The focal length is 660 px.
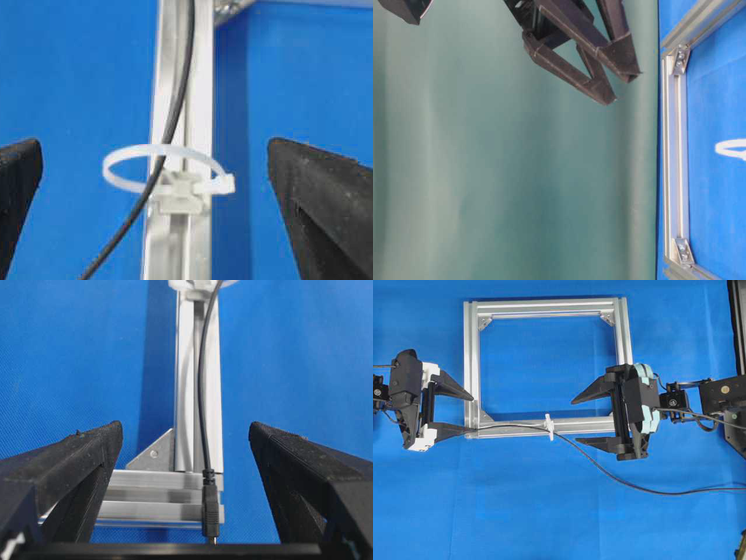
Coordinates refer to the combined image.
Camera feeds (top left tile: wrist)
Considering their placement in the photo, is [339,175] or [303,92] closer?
[339,175]

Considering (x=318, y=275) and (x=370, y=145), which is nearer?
(x=318, y=275)

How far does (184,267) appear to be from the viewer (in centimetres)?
29.1

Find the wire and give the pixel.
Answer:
(187, 61)

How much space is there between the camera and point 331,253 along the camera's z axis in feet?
0.423

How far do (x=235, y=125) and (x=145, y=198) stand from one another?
8.2 cm

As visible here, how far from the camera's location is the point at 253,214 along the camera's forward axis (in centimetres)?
33.1

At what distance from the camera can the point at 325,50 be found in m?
0.387

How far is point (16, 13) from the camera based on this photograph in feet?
1.228

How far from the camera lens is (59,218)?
1.045 feet

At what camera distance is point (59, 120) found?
34.5 cm

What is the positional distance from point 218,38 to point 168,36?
0.047m

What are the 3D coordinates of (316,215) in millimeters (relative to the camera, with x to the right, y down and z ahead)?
(24, 14, 121)

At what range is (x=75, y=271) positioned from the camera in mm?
307

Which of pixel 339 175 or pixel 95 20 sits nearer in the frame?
pixel 339 175

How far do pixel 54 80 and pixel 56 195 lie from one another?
0.068m

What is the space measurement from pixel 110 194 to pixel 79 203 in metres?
0.016

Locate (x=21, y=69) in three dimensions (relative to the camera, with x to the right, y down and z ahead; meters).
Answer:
(-0.090, -0.039, 0.357)
